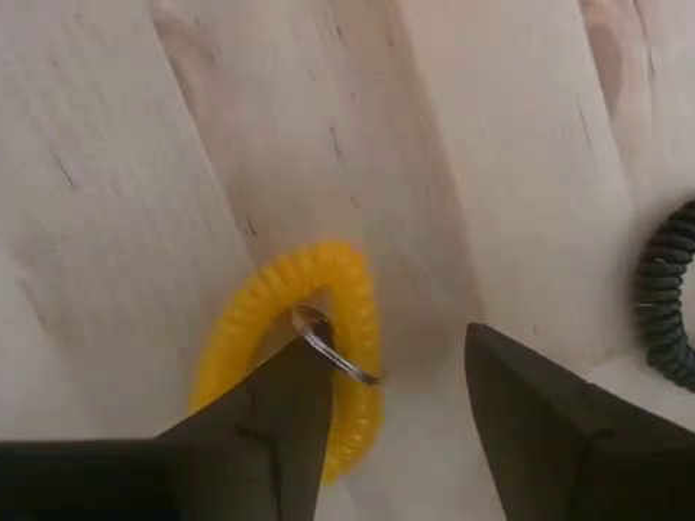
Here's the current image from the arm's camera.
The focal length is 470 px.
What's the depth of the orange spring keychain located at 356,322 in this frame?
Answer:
approx. 9.8 cm
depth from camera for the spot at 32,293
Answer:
approx. 10.3 cm
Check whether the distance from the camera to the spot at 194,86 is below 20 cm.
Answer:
yes
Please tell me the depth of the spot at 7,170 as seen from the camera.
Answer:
approx. 9.8 cm
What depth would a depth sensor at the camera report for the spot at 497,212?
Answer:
approx. 11.2 cm
